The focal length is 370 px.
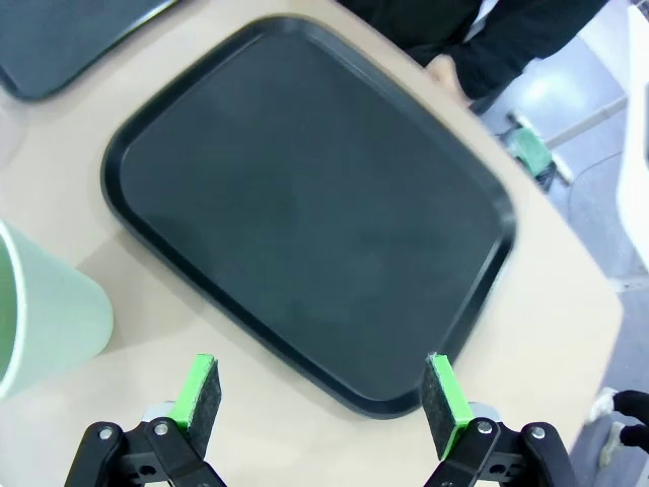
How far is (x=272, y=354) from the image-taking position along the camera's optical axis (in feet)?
0.906

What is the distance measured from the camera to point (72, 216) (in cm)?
25.0

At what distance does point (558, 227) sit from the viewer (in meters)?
0.386

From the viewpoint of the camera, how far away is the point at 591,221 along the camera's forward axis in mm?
1623

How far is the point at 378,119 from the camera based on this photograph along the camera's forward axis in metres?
0.336

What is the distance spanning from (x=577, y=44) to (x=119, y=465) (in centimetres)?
321.5

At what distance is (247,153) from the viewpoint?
0.969 feet

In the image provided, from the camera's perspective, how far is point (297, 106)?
315 mm

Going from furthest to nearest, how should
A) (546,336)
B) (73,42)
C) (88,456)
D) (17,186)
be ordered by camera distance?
(546,336) → (73,42) → (17,186) → (88,456)

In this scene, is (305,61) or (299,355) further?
(305,61)

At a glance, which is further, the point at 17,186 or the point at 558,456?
the point at 17,186

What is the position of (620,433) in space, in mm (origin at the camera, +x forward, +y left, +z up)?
(1341, -1594, -994)

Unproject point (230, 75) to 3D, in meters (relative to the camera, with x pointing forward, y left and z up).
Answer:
(0.304, 0.089, 0.161)

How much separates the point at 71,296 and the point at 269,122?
8.59 inches

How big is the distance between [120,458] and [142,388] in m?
0.197

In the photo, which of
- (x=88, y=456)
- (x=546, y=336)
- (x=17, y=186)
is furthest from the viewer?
(x=546, y=336)

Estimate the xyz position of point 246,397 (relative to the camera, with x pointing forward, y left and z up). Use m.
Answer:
(0.264, 0.062, -0.113)

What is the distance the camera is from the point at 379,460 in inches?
11.10

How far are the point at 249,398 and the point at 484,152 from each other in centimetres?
34.0

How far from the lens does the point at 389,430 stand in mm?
289

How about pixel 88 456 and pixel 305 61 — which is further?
pixel 305 61

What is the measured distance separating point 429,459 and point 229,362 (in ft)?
0.664

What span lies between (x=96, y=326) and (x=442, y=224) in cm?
29.9
